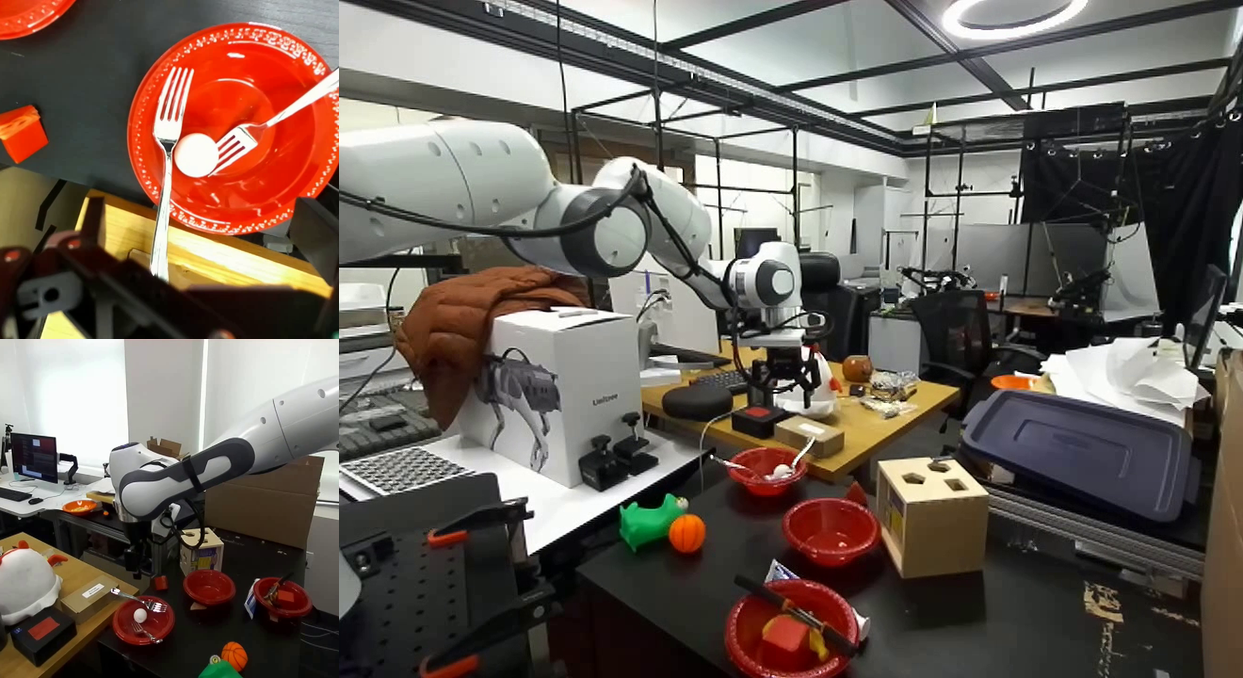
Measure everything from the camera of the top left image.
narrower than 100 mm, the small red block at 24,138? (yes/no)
yes
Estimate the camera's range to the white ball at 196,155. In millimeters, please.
313 mm, roughly.
